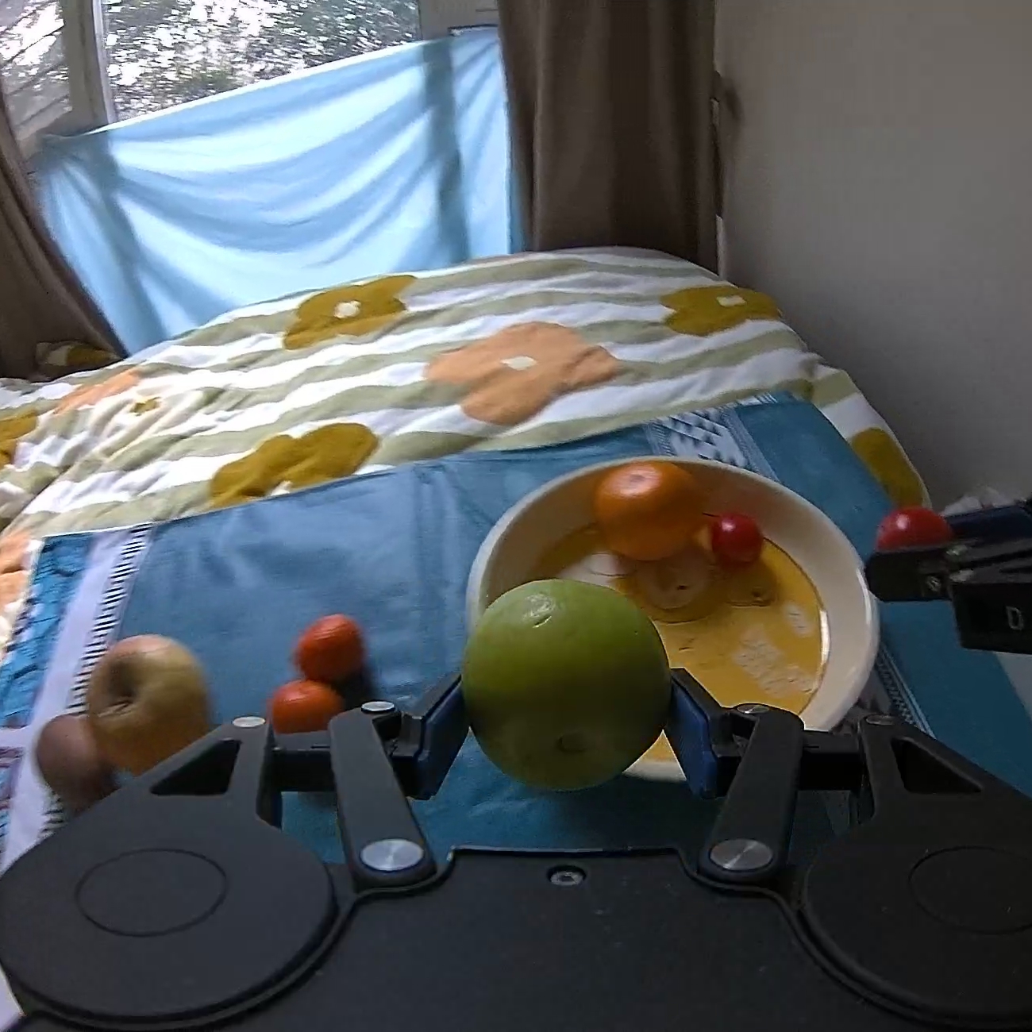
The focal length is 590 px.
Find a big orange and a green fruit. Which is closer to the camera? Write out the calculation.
Big orange: at (649, 514), depth ≈ 30.9 cm
Green fruit: at (566, 668), depth ≈ 12.2 cm
Comparison: 12.2 < 30.9
Closer to the camera: green fruit
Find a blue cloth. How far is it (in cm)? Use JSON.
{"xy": [376, 163], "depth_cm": 123.5}
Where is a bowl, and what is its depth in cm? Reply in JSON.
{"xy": [539, 521], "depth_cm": 33.2}
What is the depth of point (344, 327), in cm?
104.1
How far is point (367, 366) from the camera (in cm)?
91.6
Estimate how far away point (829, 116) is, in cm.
80.2
